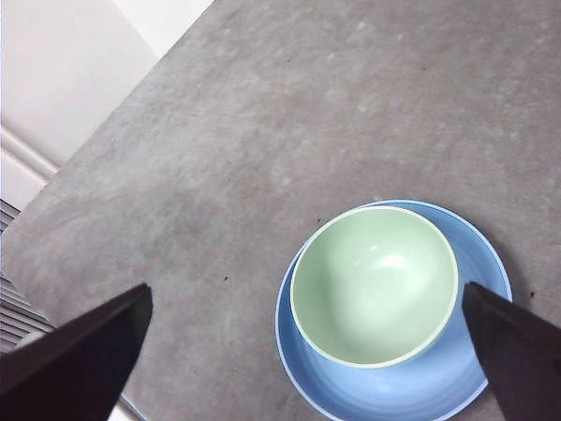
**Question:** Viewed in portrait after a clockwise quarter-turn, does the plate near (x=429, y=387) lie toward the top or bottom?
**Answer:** Bottom.

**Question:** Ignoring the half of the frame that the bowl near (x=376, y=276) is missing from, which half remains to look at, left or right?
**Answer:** Right.

